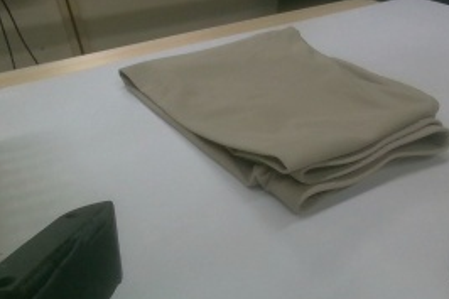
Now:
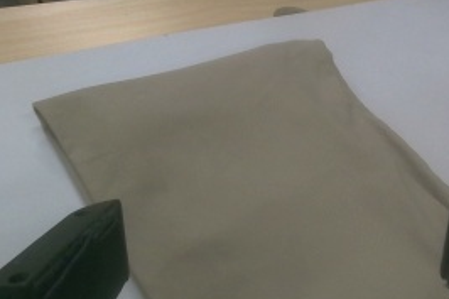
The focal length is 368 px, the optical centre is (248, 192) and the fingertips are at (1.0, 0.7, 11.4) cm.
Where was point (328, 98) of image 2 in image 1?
[299, 52]
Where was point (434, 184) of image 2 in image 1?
[371, 76]
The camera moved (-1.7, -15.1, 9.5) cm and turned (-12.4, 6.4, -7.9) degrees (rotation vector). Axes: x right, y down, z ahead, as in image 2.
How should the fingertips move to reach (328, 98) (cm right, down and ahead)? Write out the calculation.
In image 1: (299, 52)
Lens distortion: small
With the camera's turn undone = (299, 52) rotated by (12.4, -6.4, 7.9) degrees = (287, -39)
Shift in y = -39 − 98 = -137 px
Pixels from centre = -39 − 192 = -231 px
Depth = (focal length × move down − pixels from centre × move ahead) / shift = (368 × (-15.1) − (-231) × 9.5) / (-137) = (-5556.8 − (-2194.5)) / (-137) = -3362.3 / (-137) = 24.5 cm
Right of the camera = (x − centre x) × depth / focal length = (328 − 248) × 24.5 / 368 = 5.3 cm
Down from the camera = (y − centre y) × depth / focal length = (98 − 192) × 24.5 / 368 = -6.3 cm
Offset = (right, down, depth) − fingertips = (5.3, -6.3, 24.5) − (1.0, 0.7, 11.4) = (4.3, -7.0, 13.1) cm
Between the fingers? no
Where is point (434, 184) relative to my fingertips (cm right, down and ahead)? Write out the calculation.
In image 1: (371, 76)
Lens distortion: small
With the camera's turn undone = (371, 76) rotated by (12.4, -6.4, 7.9) degrees = (357, 4)
Shift in y = 4 − 184 = -180 px
Pixels from centre = 4 − 192 = -188 px
Depth = (focal length × move down − pixels from centre × move ahead) / shift = (368 × (-15.1) − (-188) × 9.5) / (-180) = (-5556.8 − (-1786)) / (-180) = -3770.8 / (-180) = 20.9 cm
Right of the camera = (x − centre x) × depth / focal length = (434 − 248) × 20.9 / 368 = 10.6 cm
Down from the camera = (y − centre y) × depth / focal length = (184 − 192) × 20.9 / 368 = -0.5 cm
Offset = (right, down, depth) − fingertips = (10.6, -0.5, 20.9) − (1.0, 0.7, 11.4) = (9.6, -1.2, 9.5) cm
Between the fingers? no
